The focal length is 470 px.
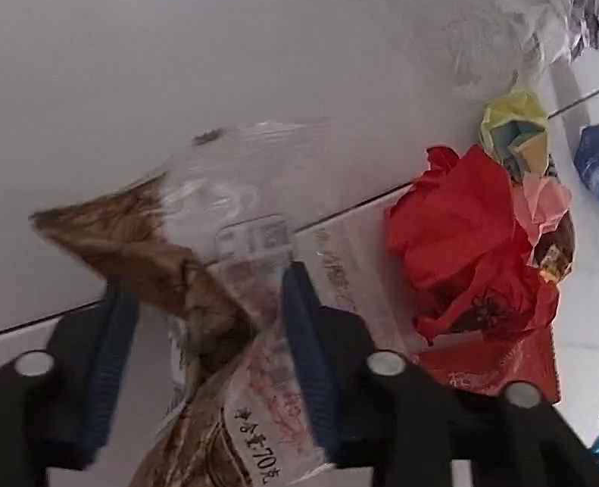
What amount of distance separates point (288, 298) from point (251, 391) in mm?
25

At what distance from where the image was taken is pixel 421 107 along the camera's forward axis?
173 millimetres

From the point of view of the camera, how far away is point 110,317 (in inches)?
3.60

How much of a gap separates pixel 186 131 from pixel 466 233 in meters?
0.088

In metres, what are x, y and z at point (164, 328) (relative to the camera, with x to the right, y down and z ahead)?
(-0.037, 0.025, 0.127)

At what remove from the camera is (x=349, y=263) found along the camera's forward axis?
152mm

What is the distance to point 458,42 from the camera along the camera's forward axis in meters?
0.186

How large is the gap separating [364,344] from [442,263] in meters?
0.050

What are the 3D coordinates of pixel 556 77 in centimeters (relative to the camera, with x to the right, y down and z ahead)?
(15.5, -8.7, 23.0)

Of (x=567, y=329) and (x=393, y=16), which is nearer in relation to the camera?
(x=393, y=16)

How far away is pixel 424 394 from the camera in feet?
0.265

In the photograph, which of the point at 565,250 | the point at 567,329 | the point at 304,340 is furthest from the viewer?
the point at 567,329

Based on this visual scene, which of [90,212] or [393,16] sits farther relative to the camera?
[393,16]

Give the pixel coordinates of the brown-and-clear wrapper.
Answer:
(201,326)

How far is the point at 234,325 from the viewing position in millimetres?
109

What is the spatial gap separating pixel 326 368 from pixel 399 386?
0.015m

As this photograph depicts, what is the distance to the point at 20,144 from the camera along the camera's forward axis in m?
0.107

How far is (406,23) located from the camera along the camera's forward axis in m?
0.171
